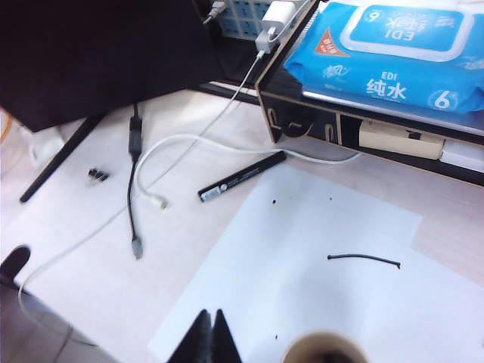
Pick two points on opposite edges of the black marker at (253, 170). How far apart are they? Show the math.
Real size ≈ 13.7 cm
Endpoints: (199, 197), (285, 155)
Size in the image = sqrt((285 - 199)^2 + (197 - 155)^2) = 96 px
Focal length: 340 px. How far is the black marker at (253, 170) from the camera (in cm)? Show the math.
Distance = focal length * real size / size in the image = 340 * 13.7 / 96 = 48.5 cm
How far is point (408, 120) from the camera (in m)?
0.354
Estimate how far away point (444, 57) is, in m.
0.316
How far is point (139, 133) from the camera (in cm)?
59.7
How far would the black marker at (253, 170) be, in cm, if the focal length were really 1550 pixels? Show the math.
Distance = focal length * real size / size in the image = 1550 * 13.7 / 96 = 221.2 cm
